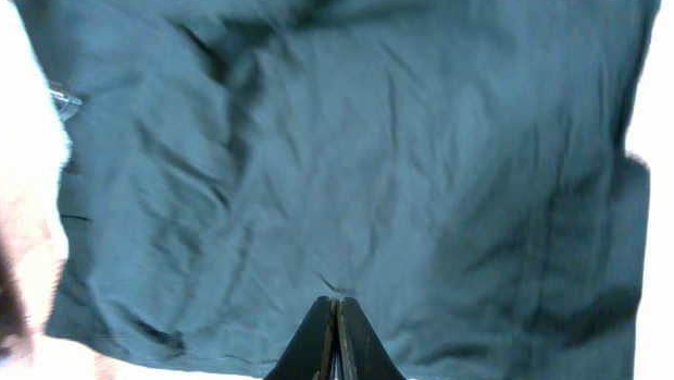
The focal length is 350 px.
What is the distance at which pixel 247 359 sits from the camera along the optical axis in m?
0.306

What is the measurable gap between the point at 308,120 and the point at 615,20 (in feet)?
0.576

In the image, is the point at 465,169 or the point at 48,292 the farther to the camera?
the point at 48,292

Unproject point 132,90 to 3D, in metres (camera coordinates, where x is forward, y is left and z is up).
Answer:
(0.299, 0.176, 0.085)

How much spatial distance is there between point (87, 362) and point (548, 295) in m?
0.476

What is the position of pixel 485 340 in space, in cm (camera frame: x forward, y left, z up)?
(22.3, -9.4, -9.5)

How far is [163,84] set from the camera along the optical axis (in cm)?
28.5

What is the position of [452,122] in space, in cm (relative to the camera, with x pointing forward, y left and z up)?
(20.8, -6.8, 4.0)

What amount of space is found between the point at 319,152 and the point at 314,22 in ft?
0.279

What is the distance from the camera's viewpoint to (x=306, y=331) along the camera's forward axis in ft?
0.236

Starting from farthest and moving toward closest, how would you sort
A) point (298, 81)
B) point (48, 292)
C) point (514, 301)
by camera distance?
point (48, 292) > point (298, 81) > point (514, 301)

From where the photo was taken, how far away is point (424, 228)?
0.226 m

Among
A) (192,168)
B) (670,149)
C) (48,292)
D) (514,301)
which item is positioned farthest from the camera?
(48,292)

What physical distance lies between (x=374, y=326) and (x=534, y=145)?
15.8 cm

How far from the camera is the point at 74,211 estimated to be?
35.9 centimetres

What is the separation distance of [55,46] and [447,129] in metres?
0.362

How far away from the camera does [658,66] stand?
168 mm

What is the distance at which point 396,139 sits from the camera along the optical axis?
223 mm

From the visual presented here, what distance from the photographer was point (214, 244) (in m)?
0.296

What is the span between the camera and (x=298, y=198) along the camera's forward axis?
257 millimetres

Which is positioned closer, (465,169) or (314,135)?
(465,169)

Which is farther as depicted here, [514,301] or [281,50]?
[281,50]

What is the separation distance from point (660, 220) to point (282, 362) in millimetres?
211
